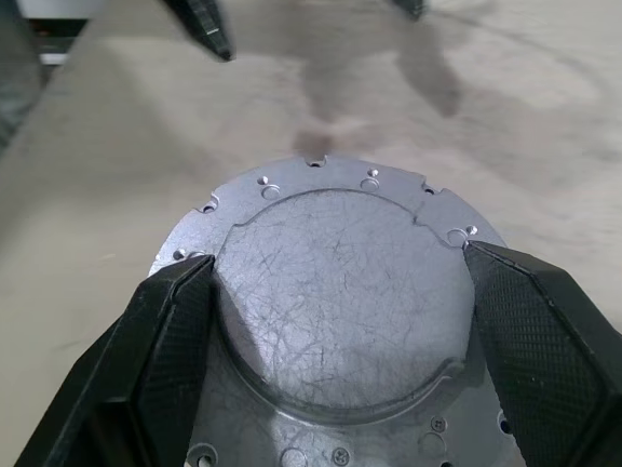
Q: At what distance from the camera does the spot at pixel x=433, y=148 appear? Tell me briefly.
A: 0.181 m from the camera.
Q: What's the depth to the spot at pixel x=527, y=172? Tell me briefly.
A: Around 0.174 m.
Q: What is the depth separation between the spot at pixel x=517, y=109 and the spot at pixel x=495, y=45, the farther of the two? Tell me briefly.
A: The spot at pixel x=495, y=45 sits 0.032 m further back.
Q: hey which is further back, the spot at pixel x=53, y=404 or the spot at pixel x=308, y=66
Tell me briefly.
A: The spot at pixel x=308, y=66, I'd say.
